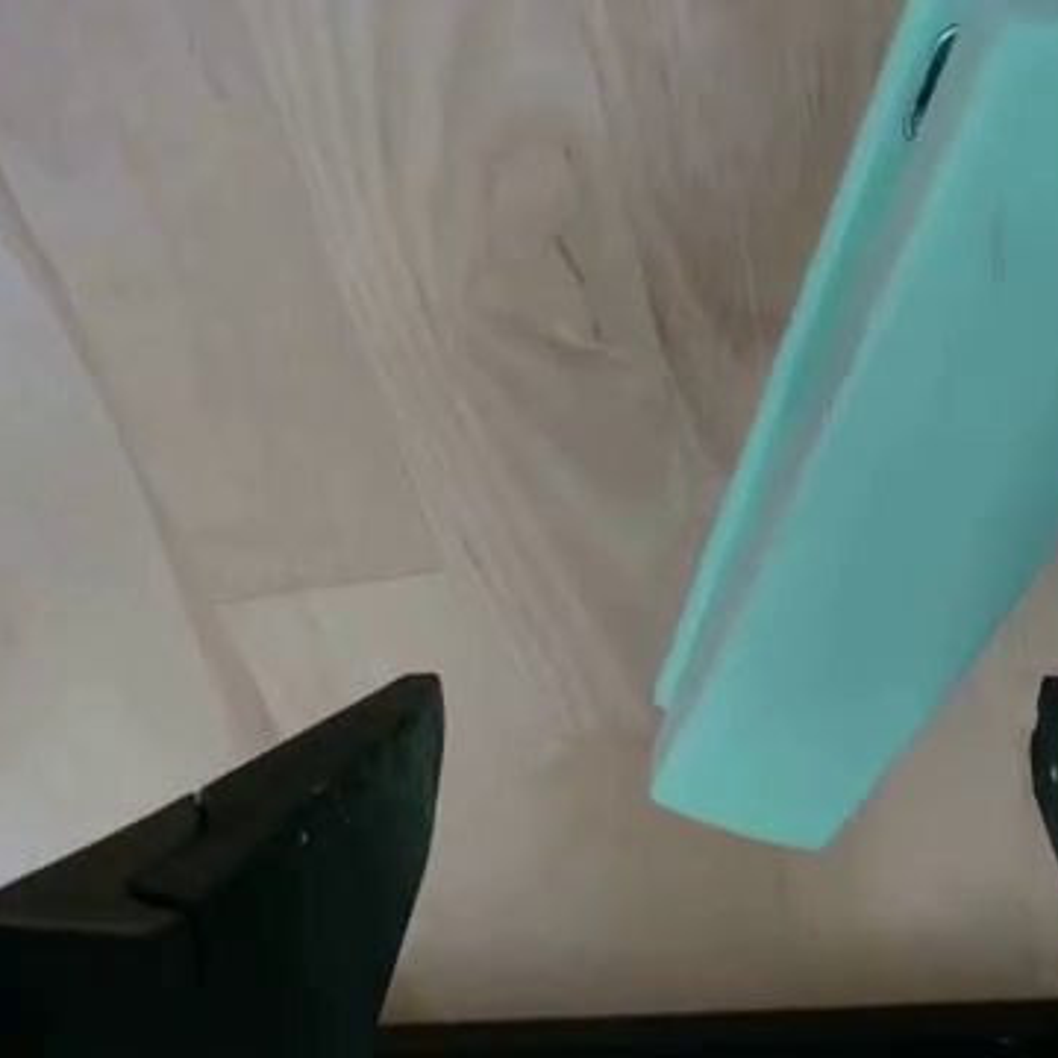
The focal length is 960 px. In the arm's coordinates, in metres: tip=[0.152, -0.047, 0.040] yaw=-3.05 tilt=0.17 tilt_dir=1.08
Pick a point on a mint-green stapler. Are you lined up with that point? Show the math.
Mint-green stapler: pixel (956, 412)
Spot straight below the gripper: (728, 652)
Gap right in the image ≈ 0.021 m
Gap up in the image ≈ 0.035 m
Image right, in the arm's axes = (cos(yaw), sin(yaw)) = (cos(-3.05), sin(-3.05)) = (-0.996, -0.091)
Image up, in the arm's axes = (-sin(yaw), cos(yaw)) = (0.091, -0.996)
Move = gap right × image right + gap up × image up = 0.021 × (-0.996, -0.091) + 0.035 × (0.091, -0.996) = (-0.018, -0.037) m
New position = tip + move = (0.152, -0.047) + (-0.018, -0.037) = (0.134, -0.084) m
Distance to move = √((-0.018)² + (-0.037)²) = 0.041 m
Lined up (within 0.02 m)? 0.041 ≥ 0.02, so no
